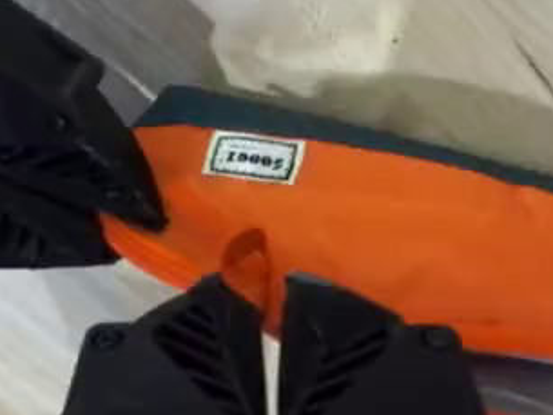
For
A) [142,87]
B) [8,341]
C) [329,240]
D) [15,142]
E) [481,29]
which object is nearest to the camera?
[15,142]

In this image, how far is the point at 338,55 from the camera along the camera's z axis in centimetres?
27.8

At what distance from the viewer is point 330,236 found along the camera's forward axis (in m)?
0.22

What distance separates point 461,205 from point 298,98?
9.5cm

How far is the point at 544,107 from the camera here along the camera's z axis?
273 mm

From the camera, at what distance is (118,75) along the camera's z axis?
0.30 metres

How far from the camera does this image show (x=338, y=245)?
217mm

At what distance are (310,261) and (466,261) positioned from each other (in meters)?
0.05

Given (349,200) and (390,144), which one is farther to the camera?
(390,144)

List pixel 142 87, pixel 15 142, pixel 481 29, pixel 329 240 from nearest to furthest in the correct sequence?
pixel 15 142 → pixel 329 240 → pixel 481 29 → pixel 142 87

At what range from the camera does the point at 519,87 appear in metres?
0.27

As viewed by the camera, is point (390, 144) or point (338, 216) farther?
point (390, 144)

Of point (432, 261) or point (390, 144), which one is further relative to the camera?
point (390, 144)

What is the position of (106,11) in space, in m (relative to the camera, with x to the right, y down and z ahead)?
(-0.073, -0.084, 0.288)

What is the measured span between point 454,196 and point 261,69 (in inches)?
4.13

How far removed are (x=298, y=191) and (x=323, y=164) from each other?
0.01 meters

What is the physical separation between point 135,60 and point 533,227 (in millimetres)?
180

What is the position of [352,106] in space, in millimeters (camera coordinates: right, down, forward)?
(33, -43, 288)

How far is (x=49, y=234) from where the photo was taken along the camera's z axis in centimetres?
23.3

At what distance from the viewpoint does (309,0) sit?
0.886 ft

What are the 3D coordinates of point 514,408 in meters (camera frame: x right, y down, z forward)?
(0.082, 0.070, 0.228)

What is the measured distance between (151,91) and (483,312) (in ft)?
0.57

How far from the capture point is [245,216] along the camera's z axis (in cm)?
24.1
